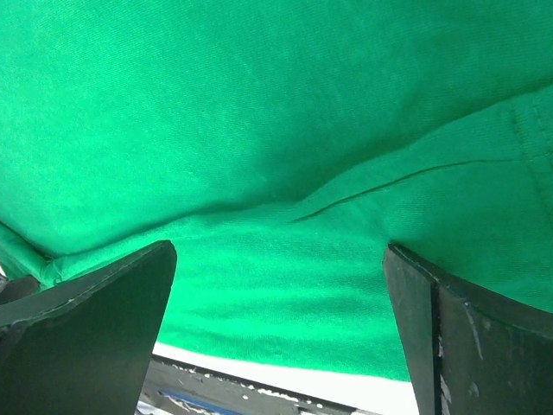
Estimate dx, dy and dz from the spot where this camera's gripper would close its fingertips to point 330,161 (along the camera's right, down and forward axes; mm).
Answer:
(18, -34, -12)

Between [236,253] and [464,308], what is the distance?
13.1cm

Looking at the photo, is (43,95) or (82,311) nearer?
(82,311)

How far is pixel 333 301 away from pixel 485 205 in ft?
0.291

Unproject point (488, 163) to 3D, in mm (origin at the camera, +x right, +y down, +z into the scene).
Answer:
(64, -13, 108)

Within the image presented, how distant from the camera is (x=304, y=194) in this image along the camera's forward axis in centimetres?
15.4

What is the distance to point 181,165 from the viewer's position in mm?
183

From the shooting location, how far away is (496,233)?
11.9 cm

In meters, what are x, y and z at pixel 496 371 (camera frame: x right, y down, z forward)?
(0.042, 0.031, 0.068)

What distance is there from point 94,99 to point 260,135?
0.329 ft

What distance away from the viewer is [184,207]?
8.03 inches

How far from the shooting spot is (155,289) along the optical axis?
0.429 ft

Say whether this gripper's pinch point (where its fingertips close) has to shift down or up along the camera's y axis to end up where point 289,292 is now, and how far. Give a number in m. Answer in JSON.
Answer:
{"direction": "down", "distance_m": 0.028}

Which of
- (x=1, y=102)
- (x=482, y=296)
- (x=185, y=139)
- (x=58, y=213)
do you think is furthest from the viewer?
(x=58, y=213)

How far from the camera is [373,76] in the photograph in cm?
11.3

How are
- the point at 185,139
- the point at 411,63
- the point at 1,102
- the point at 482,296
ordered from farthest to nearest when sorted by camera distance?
1. the point at 1,102
2. the point at 185,139
3. the point at 411,63
4. the point at 482,296

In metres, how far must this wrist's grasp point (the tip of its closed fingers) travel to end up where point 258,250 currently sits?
0.036

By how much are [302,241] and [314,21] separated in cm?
8.9

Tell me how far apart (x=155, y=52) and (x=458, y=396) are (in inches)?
6.20

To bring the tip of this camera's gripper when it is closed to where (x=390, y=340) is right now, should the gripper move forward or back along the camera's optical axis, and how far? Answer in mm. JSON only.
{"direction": "forward", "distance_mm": 26}

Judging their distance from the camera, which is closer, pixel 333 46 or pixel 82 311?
pixel 82 311

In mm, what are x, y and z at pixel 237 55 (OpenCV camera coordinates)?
(-14, -55, 134)

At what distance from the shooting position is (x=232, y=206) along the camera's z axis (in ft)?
0.600

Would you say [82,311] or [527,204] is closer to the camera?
[82,311]

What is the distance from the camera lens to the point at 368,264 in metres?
0.156

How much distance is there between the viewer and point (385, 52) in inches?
4.21

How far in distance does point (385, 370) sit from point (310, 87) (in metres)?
0.145
